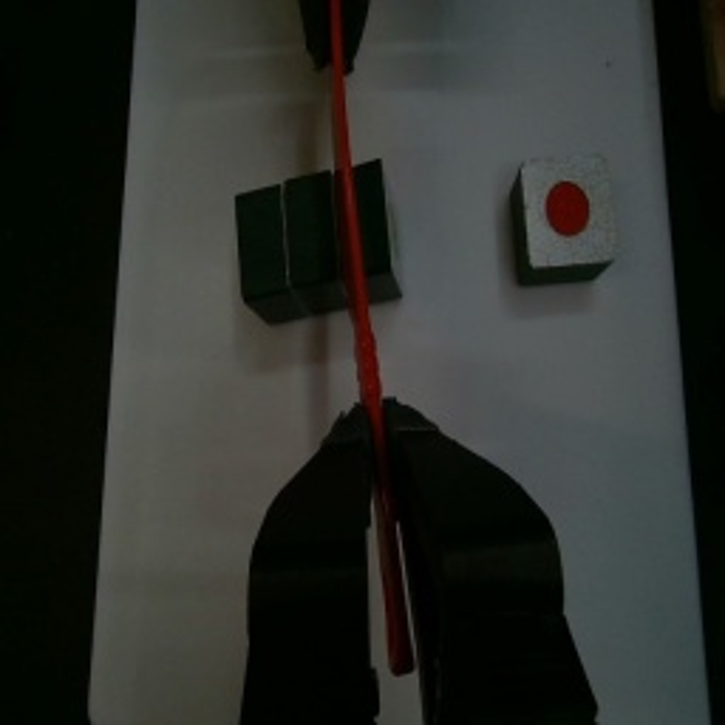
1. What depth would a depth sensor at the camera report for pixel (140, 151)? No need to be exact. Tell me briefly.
23 cm.
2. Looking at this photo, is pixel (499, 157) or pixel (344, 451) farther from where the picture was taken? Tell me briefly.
Pixel (499, 157), by depth.
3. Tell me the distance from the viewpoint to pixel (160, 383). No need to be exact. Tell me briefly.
Estimated at 22 cm.
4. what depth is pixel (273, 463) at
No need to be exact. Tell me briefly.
21 cm.
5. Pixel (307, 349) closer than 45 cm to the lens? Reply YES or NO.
YES
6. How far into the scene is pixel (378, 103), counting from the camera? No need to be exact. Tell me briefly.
Roughly 22 cm from the viewpoint.
